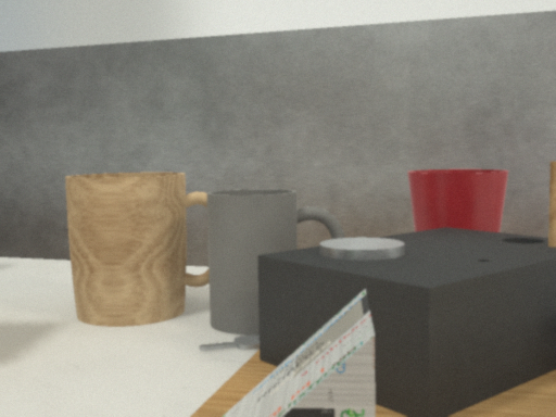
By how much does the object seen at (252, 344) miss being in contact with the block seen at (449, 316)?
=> About 18 mm.
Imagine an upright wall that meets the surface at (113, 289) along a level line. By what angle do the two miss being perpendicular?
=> About 87 deg.
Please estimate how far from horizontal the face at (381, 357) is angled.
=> About 90 deg.
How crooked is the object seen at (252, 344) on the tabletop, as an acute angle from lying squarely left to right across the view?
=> About 18 deg.
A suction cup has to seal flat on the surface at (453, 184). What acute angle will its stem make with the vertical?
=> About 83 deg.
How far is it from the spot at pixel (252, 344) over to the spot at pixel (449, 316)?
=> About 158 mm.
